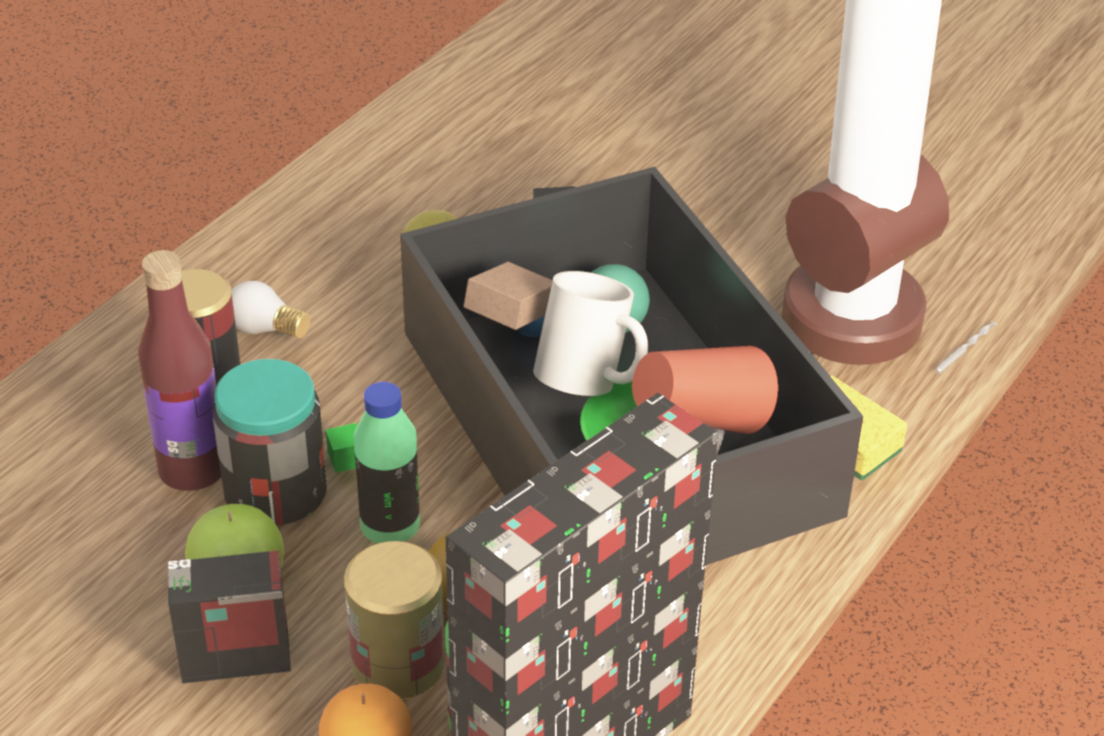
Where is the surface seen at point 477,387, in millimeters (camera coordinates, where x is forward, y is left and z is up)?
(1696, 64, -17)

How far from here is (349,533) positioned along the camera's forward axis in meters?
1.675

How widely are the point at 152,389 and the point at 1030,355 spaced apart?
0.832 metres

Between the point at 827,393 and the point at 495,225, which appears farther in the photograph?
the point at 495,225

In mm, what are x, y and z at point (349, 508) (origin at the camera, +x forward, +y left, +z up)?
(1697, 175, -121)

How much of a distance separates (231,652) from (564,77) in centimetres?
90.0

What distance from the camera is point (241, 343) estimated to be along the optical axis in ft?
6.089

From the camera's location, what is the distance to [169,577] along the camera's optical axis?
1.507 metres

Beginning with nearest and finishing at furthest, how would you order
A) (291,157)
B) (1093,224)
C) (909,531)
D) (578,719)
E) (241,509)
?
(578,719), (241,509), (1093,224), (909,531), (291,157)

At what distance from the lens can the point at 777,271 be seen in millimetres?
1947

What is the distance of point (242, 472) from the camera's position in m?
1.635

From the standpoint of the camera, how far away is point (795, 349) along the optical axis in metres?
1.683

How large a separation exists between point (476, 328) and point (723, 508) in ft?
1.206

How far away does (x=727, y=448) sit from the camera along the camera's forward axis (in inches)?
69.06

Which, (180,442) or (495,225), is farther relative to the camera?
(495,225)

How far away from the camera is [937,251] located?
1.975 meters

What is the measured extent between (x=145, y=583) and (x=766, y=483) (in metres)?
0.520
